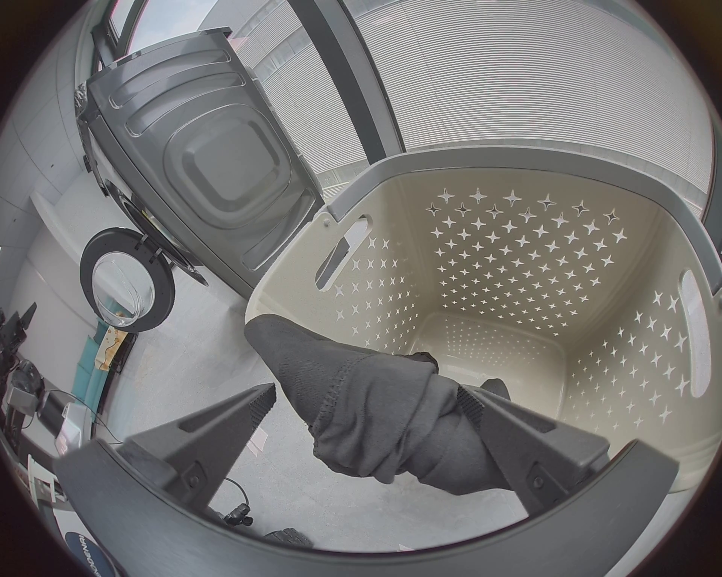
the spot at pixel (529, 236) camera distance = 8 inches.
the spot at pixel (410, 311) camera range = 15 inches.
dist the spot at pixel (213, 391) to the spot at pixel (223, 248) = 23 inches.
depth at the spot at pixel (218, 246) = 13 inches.
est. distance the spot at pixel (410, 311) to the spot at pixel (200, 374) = 36 inches.
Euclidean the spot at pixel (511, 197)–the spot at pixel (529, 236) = 2 inches.
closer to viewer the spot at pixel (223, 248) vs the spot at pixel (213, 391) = The spot at pixel (223, 248).
